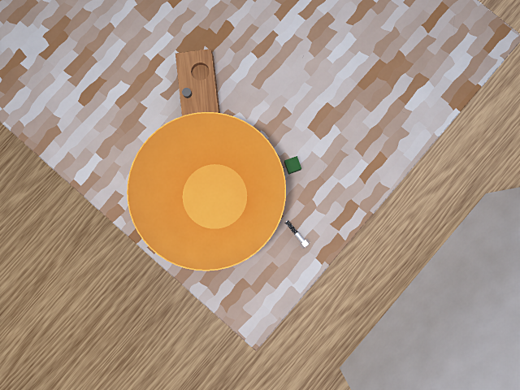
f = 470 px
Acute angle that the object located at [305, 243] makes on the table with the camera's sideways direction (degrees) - 51 deg
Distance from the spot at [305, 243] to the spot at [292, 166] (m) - 0.134 m
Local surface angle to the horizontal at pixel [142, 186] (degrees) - 63 deg
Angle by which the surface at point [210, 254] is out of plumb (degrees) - 28 deg
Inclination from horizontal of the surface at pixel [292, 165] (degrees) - 1 deg
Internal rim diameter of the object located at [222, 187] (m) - 0.240 m
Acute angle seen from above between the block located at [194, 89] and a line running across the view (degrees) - 83 deg
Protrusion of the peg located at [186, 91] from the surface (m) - 0.011 m
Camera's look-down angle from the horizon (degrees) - 85 deg
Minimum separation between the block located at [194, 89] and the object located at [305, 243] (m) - 0.219 m
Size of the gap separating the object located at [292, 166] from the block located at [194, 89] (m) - 0.139 m
